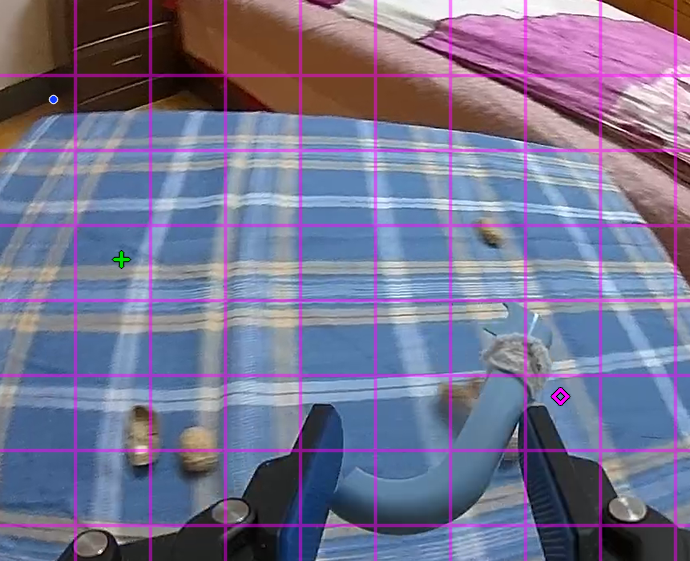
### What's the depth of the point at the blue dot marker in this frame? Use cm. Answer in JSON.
{"result_cm": 157.3}

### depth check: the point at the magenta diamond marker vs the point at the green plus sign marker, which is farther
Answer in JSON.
{"result": "point at the green plus sign marker"}

